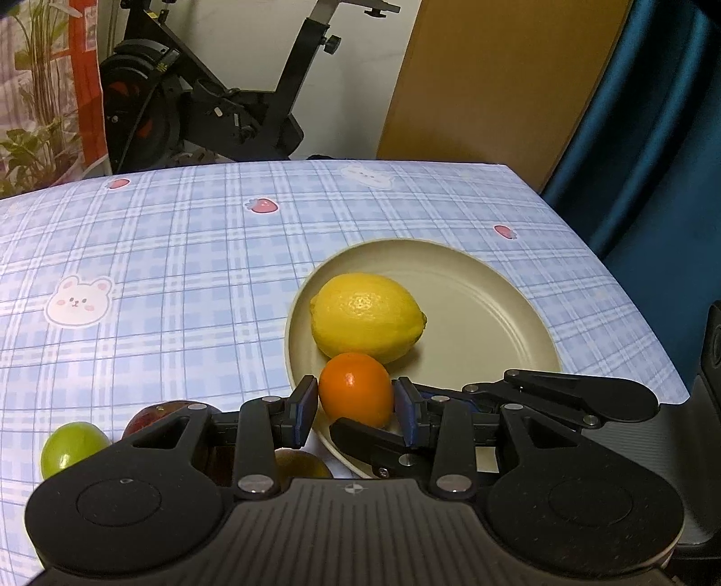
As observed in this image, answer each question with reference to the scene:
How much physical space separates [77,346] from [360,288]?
20.1cm

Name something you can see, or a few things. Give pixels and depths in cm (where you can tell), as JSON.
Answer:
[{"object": "green fruit", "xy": [72, 446]}, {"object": "lemon", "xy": [365, 316], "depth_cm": 18.4}, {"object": "red apple", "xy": [165, 409]}, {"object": "beige plate", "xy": [496, 307], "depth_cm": 27.3}, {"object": "table", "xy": [180, 271], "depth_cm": 23.0}]

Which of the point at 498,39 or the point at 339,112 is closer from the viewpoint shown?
the point at 498,39

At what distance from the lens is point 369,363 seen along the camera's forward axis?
159 mm

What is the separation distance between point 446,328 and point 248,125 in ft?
2.747

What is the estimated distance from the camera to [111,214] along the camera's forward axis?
0.249 m

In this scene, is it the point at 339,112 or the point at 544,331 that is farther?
the point at 339,112

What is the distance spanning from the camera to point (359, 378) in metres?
0.151

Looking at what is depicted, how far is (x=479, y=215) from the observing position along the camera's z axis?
14.95 inches

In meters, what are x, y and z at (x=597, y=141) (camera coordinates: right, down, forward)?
(0.392, -0.268, 0.424)

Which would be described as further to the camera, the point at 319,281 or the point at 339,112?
the point at 339,112

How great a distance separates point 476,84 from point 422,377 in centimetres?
46.0

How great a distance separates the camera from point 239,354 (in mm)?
203

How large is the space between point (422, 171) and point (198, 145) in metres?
0.834

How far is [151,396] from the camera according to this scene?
0.554 ft

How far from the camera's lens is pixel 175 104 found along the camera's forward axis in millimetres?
752

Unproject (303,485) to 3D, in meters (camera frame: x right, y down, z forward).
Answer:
(-0.013, 0.039, 0.062)

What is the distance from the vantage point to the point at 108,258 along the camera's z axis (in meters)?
0.219
